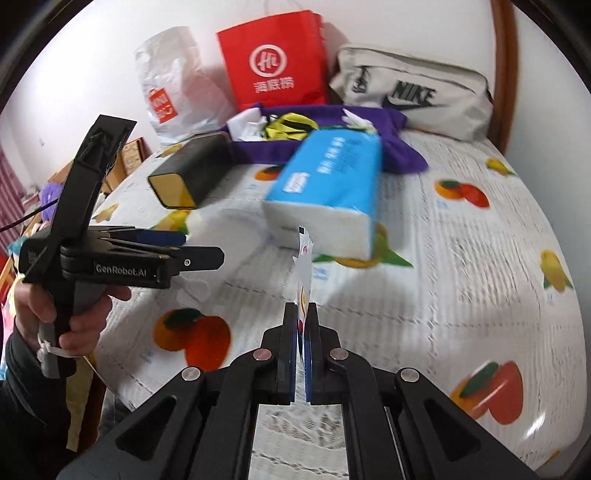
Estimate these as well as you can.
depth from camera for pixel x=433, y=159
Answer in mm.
It's 292 millimeters away.
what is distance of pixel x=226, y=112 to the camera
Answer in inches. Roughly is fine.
I'd estimate 19 inches.
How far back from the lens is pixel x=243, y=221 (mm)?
The depth is 250 millimeters.
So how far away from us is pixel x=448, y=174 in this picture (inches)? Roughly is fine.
Pixel x=448, y=174 sits about 10 inches away.
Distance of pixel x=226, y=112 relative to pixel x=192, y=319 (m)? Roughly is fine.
roughly 0.54 meters
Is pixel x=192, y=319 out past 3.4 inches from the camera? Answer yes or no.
yes
